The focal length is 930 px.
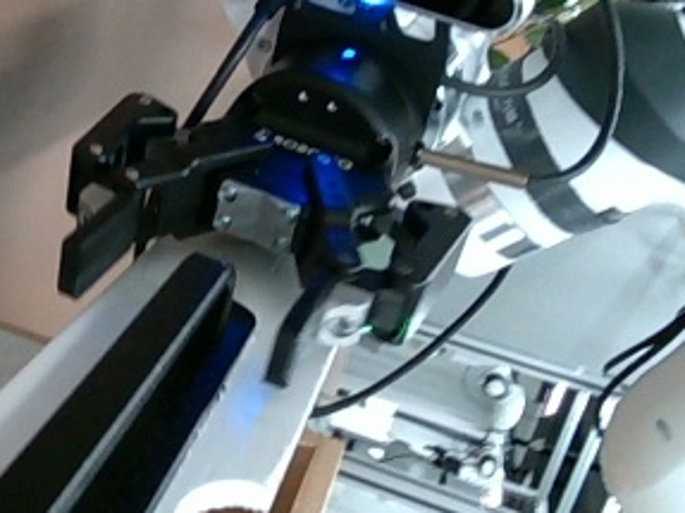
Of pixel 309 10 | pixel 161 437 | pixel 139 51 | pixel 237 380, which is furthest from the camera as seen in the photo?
pixel 139 51

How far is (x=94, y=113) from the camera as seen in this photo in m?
0.57

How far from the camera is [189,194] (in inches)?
13.24

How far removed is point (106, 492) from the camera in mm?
209

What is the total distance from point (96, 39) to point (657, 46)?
0.31 m

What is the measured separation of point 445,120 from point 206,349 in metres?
0.23

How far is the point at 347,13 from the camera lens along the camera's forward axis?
379 millimetres

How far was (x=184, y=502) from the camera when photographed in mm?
239

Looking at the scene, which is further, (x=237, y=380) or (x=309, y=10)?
(x=309, y=10)

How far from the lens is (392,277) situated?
1.150 feet

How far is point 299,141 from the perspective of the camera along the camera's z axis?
359mm

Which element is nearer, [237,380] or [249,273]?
[237,380]

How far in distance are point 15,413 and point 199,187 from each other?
0.13 meters

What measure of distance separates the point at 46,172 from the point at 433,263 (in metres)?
0.27

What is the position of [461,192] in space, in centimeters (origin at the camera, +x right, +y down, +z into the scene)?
(6.2, -3.5, 50.3)

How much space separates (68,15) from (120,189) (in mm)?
218

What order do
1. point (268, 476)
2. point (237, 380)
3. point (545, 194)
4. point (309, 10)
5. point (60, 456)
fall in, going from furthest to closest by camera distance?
1. point (545, 194)
2. point (309, 10)
3. point (237, 380)
4. point (268, 476)
5. point (60, 456)

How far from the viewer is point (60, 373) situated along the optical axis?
249 mm

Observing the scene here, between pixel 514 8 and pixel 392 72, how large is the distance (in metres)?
0.06

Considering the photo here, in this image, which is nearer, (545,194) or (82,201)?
(82,201)

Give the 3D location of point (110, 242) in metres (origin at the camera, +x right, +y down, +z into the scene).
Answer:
(-0.078, -0.005, 0.305)

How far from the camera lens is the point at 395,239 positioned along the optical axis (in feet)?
1.19

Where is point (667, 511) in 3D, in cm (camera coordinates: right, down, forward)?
(18.8, 15.0, 57.9)
